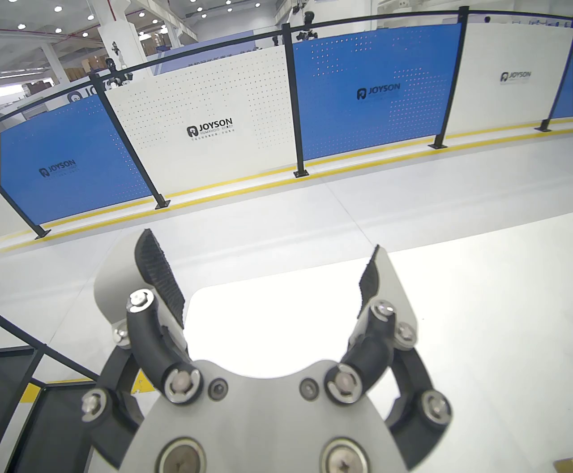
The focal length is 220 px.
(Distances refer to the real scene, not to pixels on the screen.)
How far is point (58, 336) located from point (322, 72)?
260.7cm

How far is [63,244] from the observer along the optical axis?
2002 mm

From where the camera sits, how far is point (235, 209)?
6.100ft

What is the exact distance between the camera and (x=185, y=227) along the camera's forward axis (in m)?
1.82

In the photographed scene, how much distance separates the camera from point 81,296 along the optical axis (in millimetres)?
1450

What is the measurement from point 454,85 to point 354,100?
0.96 m

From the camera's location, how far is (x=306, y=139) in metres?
1.94

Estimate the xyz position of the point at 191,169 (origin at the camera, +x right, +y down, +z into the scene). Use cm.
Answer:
(-74.9, -64.8, 199.0)

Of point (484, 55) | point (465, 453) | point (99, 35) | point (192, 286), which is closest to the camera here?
point (465, 453)

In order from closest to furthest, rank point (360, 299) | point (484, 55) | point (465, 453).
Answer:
point (465, 453) → point (360, 299) → point (484, 55)

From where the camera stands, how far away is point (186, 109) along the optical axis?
1.67 meters

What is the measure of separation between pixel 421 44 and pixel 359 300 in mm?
2279

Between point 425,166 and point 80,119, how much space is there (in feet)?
9.57

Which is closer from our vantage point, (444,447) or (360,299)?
(444,447)

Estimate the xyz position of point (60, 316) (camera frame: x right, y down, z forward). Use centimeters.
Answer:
(-145.1, 53.0, 137.2)

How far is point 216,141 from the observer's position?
73.14 inches

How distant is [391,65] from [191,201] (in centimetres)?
206.9

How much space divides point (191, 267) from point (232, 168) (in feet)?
3.45

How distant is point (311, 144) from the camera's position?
1.98 metres

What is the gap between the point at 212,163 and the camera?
1977 mm

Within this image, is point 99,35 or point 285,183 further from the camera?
point 99,35

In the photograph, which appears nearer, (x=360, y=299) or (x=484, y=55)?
(x=360, y=299)

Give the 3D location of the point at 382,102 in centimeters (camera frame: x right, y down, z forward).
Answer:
(98.0, -119.7, 181.6)
